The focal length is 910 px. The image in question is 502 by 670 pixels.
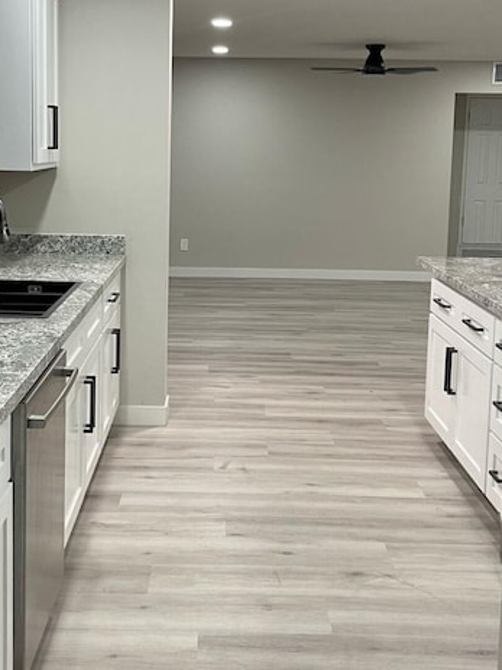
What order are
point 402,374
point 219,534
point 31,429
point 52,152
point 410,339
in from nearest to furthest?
point 31,429
point 219,534
point 52,152
point 402,374
point 410,339

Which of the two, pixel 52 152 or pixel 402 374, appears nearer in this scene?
pixel 52 152

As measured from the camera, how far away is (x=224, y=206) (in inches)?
395

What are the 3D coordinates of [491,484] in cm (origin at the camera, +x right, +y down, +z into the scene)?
(95, 58, 373)

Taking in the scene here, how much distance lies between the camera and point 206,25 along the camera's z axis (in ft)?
22.5

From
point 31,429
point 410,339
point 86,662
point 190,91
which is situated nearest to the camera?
point 31,429

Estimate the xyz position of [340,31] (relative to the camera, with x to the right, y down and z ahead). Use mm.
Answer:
(730, -2463, 7243)

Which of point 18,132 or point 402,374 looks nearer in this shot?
point 18,132

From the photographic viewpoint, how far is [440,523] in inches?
151

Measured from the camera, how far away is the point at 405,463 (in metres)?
4.53

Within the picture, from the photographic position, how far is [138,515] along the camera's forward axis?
3.76m

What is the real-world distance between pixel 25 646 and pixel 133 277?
2.61 m

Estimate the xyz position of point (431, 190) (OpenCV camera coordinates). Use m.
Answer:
(2.00, -1.61, 10.09)

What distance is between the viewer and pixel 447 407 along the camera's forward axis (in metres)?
4.46

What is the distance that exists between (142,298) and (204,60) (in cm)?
567

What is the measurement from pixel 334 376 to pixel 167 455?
1.94 m

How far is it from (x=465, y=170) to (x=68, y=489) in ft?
26.7

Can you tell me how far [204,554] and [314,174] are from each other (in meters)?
7.09

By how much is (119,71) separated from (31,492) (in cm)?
278

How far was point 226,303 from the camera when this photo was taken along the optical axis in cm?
874

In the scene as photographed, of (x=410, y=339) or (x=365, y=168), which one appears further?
(x=365, y=168)

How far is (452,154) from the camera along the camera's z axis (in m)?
10.1

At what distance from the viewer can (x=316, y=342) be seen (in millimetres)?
7170
